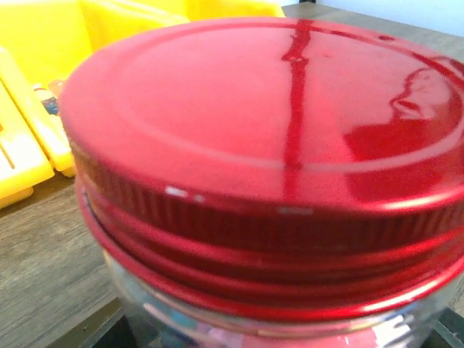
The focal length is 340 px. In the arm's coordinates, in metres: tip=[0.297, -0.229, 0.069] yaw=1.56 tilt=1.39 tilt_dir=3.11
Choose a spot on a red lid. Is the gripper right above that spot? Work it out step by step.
Red lid: at (281, 169)
Spot straight below the gripper: (270, 302)
Gap right in the picture ≈ -0.003 m
Gap up in the picture ≈ -0.018 m, after correcting for the viewing angle (in raw pixels, the point is above the landing spot)
Picture right, in the arm's axes = (cos(yaw), sin(yaw)) = (cos(1.56), sin(1.56)) = (0.011, 1.000)
Picture up, in the arm's axes = (-sin(yaw), cos(yaw)) = (-1.000, 0.011)
Move = gap right × picture right + gap up × picture up = -0.003 × (0.011, 1.000) + (-0.018) × (-1.000, 0.011) = (0.018, -0.003) m
Target = tip + move = (0.297, -0.229) + (0.018, -0.003) = (0.315, -0.232) m
Distance to move = √(0.018² + (-0.003)²) = 0.018 m
Lined up (within 0.02 m)? 0.018 < 0.02, so yes
